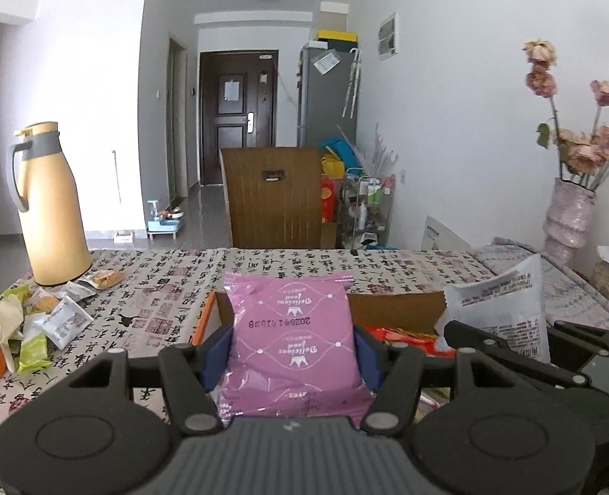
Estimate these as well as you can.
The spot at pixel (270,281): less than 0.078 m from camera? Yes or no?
no

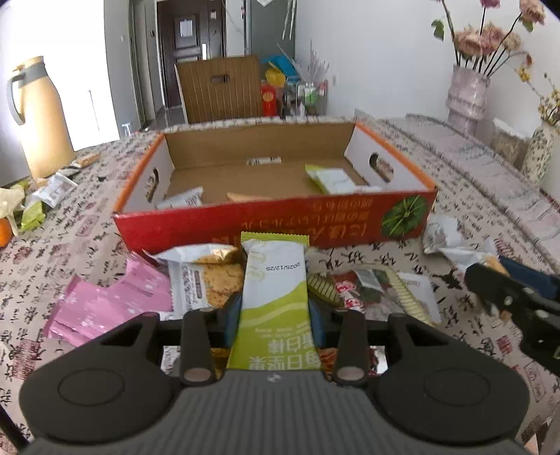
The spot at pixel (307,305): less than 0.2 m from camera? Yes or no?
yes

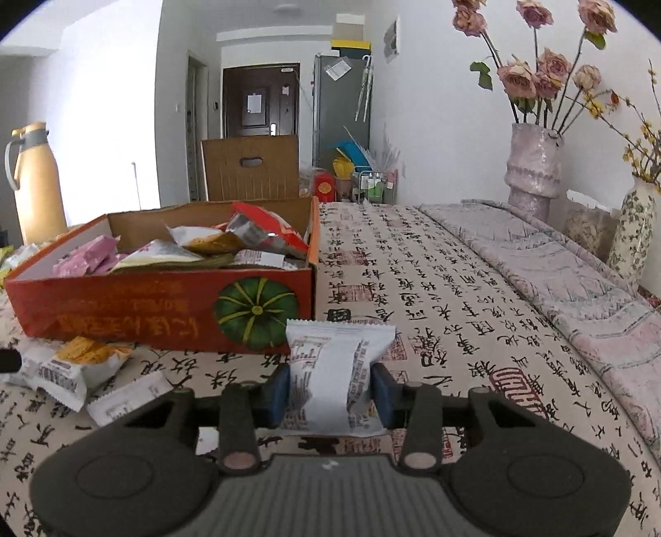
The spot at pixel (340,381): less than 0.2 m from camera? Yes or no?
yes

